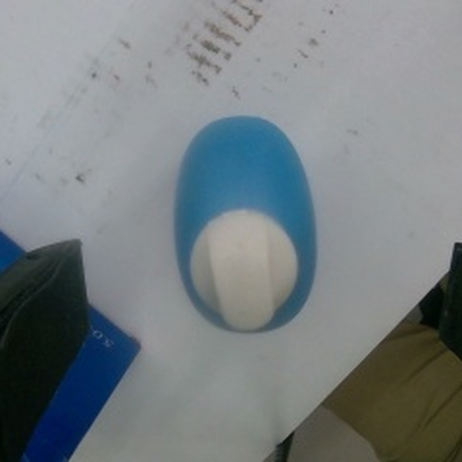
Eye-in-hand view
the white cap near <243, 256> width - 3.2 centimeters
